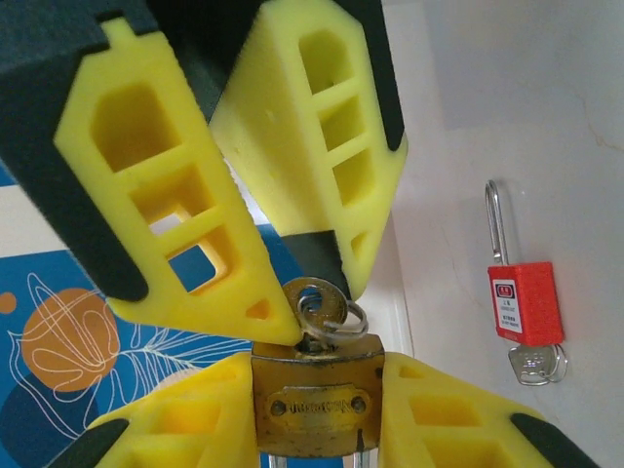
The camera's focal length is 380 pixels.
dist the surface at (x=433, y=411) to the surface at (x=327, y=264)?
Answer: 1.4 inches
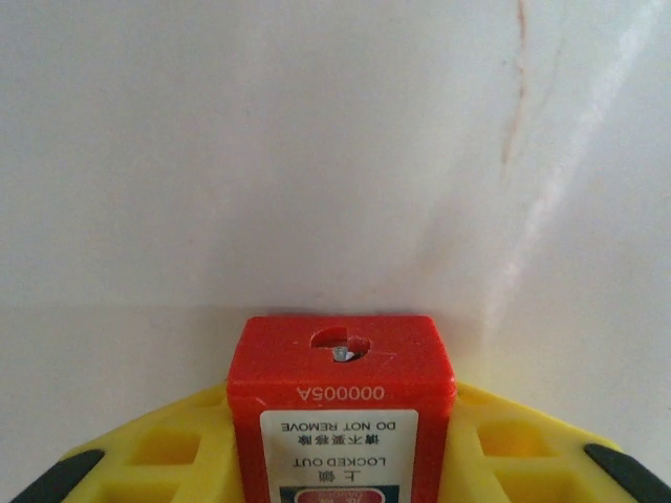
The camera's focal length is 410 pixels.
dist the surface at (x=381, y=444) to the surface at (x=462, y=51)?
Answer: 2.7 inches
